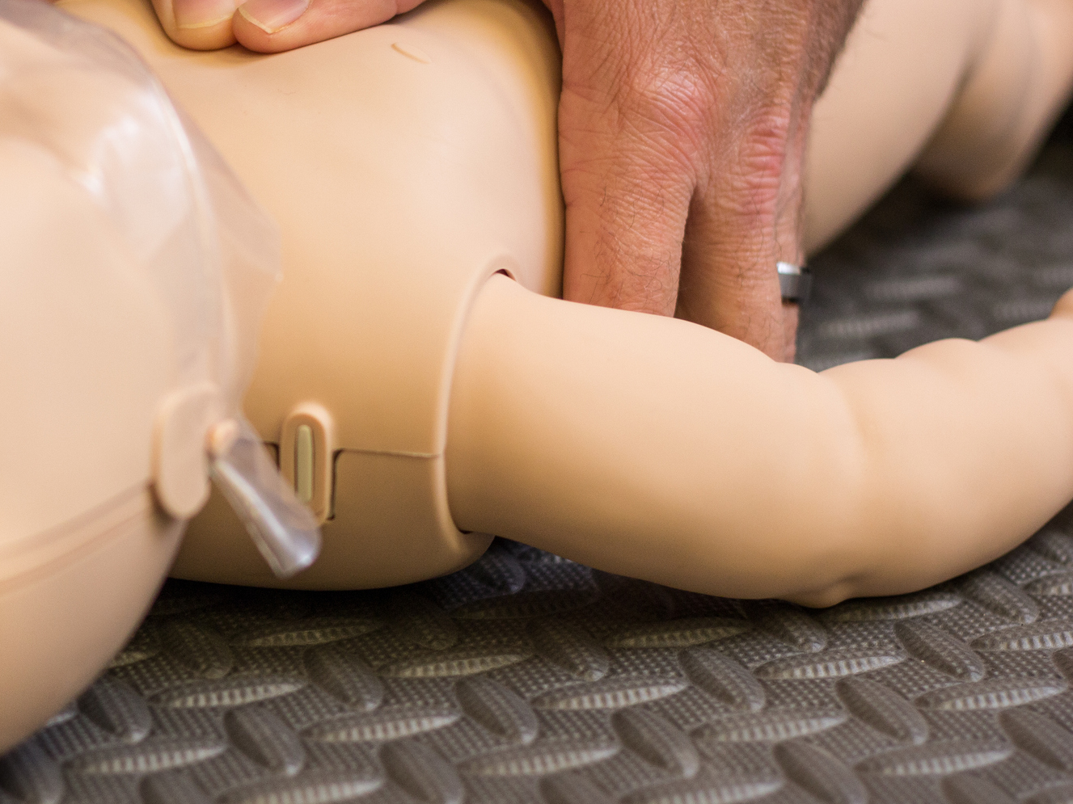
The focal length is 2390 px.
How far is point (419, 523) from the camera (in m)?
0.503
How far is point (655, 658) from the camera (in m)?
0.516
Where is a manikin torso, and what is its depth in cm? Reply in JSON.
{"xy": [369, 238], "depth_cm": 49.3}
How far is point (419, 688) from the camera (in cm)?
50.6
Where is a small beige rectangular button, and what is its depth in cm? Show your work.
Pixel: (309, 456)
Edges: (302, 403), (318, 519)
Size in the image = √((318 − 302)² + (519 − 403)²) = 117 px
True size ≈ 2.4 cm
Depth = focal length × true size / size in the image = 2390 × 2.4 / 117 = 49.0 cm
